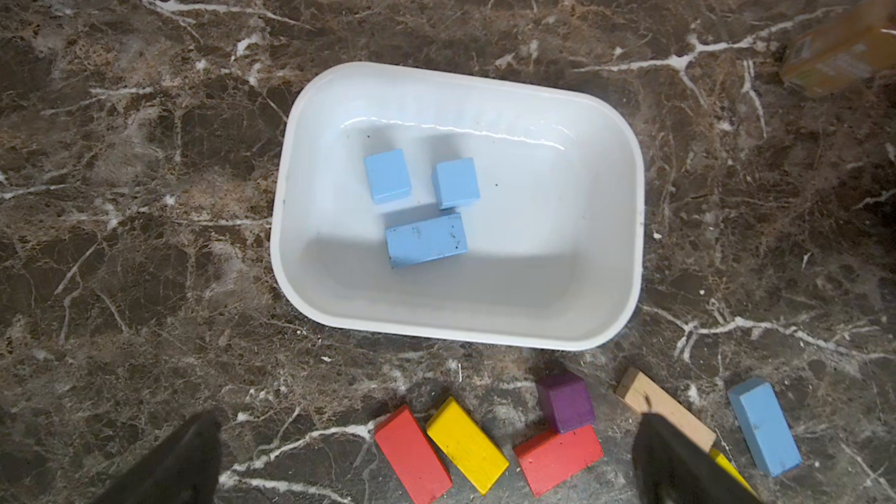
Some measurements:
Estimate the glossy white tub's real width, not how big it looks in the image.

About 16.5 centimeters

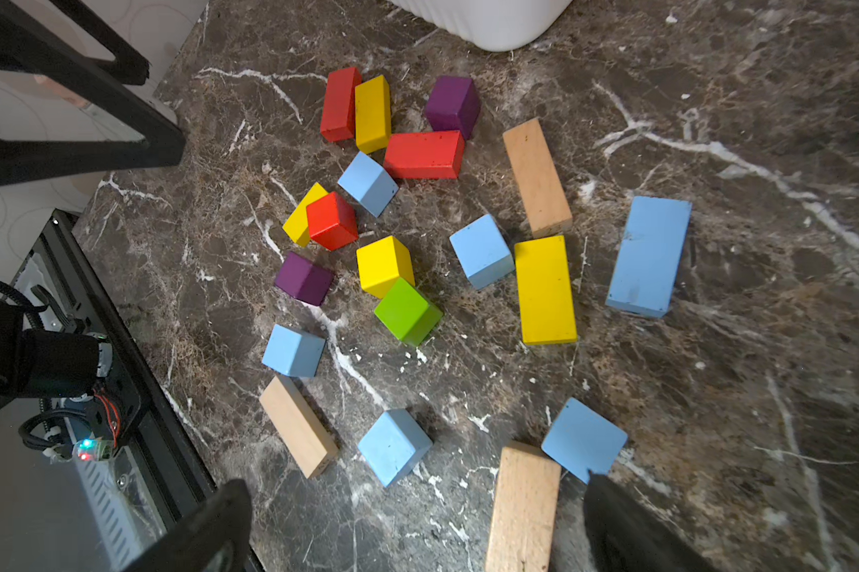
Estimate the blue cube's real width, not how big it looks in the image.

About 3.8 centimeters

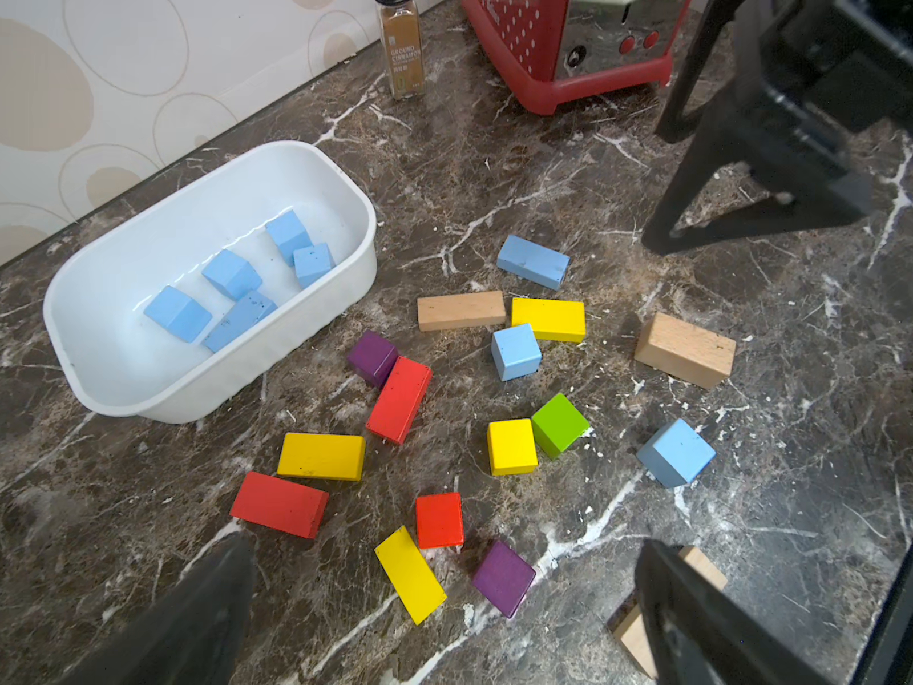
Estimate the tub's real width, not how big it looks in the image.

About 16.9 centimeters

